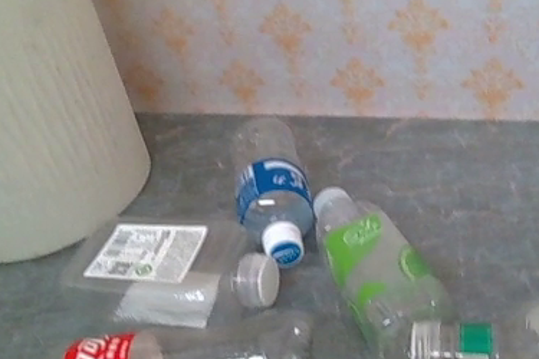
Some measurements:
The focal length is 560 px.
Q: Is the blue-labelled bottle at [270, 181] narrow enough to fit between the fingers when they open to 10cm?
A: Yes.
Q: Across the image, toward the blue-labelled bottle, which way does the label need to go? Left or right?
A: Right.
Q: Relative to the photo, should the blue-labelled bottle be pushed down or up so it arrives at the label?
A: Down.
